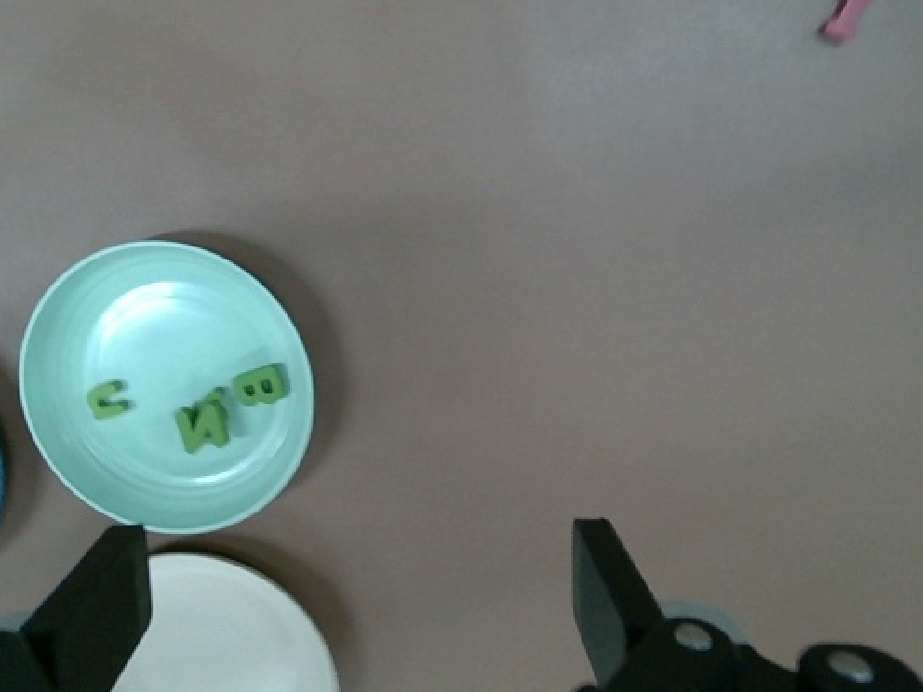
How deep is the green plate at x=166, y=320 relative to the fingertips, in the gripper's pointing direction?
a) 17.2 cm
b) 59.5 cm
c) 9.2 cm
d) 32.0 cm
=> d) 32.0 cm
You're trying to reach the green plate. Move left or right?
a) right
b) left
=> b) left
